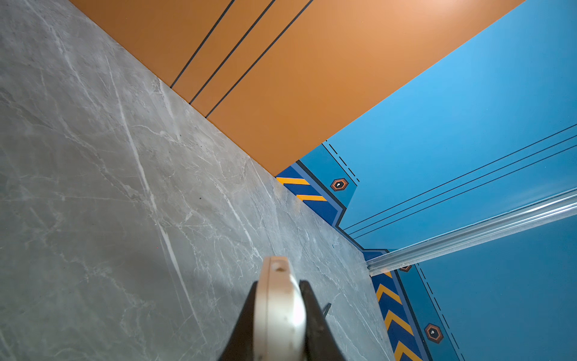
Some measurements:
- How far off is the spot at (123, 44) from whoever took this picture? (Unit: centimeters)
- 31.8 centimeters
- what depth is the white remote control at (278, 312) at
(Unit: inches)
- 2.6 inches
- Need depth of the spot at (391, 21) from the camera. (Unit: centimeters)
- 30.1 centimeters
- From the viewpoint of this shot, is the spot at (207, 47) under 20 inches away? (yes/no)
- yes
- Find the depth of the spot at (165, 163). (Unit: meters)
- 0.283 meters
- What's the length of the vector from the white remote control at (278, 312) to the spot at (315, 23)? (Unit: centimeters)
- 35.2 centimeters
